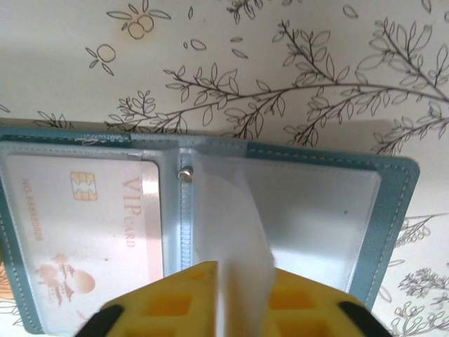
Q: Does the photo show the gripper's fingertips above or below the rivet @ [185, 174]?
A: In the photo, the gripper's fingertips are below the rivet @ [185, 174].
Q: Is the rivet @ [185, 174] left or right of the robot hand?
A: The rivet @ [185, 174]? left.
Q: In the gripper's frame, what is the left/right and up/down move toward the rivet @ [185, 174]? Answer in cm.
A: Go 1.6 centimetres left and 2.6 centimetres up.
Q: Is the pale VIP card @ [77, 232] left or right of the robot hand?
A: The pale VIP card @ [77, 232]? left.
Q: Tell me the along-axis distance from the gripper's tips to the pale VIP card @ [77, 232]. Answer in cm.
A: Approx. 1.7 centimetres.
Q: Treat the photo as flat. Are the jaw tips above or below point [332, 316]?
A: In the photo, the jaw tips are above point [332, 316].
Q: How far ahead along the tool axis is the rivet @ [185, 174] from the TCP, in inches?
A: 0.9 inches ahead.
